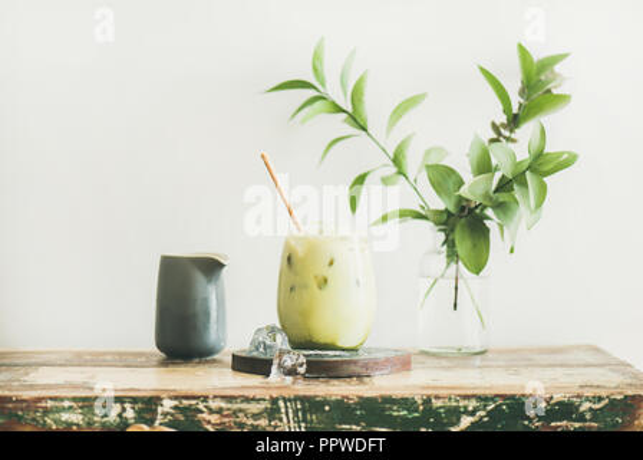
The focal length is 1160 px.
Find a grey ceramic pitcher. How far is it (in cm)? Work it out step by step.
Location: (191, 305)
Edges: (188, 358), (193, 255)
Apparent span = sqrt((193 - 188)^2 + (358 - 255)^2) = 103 px
Physical span: about 9.7 cm
Depth = focal length * physical span / apparent span = 1160 * 9.7 / 103 = 109.2 cm
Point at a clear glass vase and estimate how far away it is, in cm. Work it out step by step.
Location: (451, 308)
Edges: (437, 247), (460, 354)
Apparent span = sqrt((460 - 437)^2 + (354 - 247)^2) = 109 px
Physical span: about 10.6 cm
Depth = focal length * physical span / apparent span = 1160 * 10.6 / 109 = 112.8 cm
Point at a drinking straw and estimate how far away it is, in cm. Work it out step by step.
Location: (280, 191)
Edges: (261, 153), (300, 232)
Apparent span = sqrt((300 - 261)^2 + (232 - 153)^2) = 88 px
Physical span: about 8.0 cm
Depth = focal length * physical span / apparent span = 1160 * 8.0 / 88 = 105.5 cm
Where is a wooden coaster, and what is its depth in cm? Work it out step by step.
Location: (332, 362)
Edges: (233, 362), (409, 361)
Apparent span = sqrt((409 - 233)^2 + (362 - 361)^2) = 176 px
Physical span: about 15.2 cm
Depth = focal length * physical span / apparent span = 1160 * 15.2 / 176 = 100.2 cm
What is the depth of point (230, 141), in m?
1.211
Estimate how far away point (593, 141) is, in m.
1.212
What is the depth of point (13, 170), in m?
1.209
